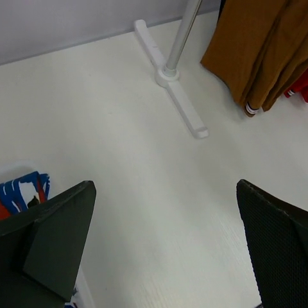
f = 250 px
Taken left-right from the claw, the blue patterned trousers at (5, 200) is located 23 cm to the left.
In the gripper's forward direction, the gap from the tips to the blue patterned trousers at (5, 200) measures 10 cm.
